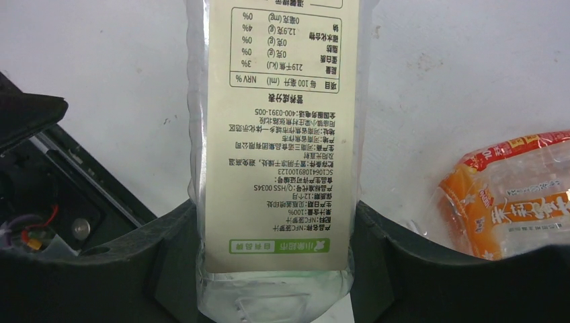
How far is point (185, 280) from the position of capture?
0.328ft

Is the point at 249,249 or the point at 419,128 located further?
the point at 419,128

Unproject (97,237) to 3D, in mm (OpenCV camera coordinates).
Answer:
(-262, 107, 407)

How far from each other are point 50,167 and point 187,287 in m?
0.432

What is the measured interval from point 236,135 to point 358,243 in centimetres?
5.9

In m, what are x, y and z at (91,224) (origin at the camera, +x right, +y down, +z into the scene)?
(-0.270, 0.089, 0.408)

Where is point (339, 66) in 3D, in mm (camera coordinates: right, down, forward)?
(19, -32, 99)

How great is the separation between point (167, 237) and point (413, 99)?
314mm

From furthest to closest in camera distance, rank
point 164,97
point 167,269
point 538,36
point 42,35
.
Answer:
point 42,35 → point 164,97 → point 538,36 → point 167,269

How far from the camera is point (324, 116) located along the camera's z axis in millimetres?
100

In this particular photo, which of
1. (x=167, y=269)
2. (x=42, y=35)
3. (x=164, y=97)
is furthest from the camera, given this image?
(x=42, y=35)

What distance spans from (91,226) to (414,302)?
1.509 ft

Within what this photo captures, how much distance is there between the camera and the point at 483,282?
0.152ft

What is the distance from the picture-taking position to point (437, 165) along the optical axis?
31.9 cm

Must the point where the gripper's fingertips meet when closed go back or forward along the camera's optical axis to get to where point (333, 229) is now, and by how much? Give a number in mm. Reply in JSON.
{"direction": "back", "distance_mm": 43}

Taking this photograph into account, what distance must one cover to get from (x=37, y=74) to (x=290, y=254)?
20.63 inches

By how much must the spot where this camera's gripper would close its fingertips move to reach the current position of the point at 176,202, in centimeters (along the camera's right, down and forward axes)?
(-13.7, 3.7, 23.5)

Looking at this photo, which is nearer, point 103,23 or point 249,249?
point 249,249

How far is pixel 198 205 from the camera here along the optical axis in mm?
102

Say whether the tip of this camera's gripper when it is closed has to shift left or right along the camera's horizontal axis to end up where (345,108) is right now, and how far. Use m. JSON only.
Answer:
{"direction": "right", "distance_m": 0.025}

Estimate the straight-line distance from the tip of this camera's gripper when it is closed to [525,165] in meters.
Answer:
0.238

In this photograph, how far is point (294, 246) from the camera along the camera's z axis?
104 millimetres

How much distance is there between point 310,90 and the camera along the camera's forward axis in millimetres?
98

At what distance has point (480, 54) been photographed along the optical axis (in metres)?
0.312

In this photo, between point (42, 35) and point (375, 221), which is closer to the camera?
point (375, 221)

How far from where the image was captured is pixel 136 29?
399 millimetres
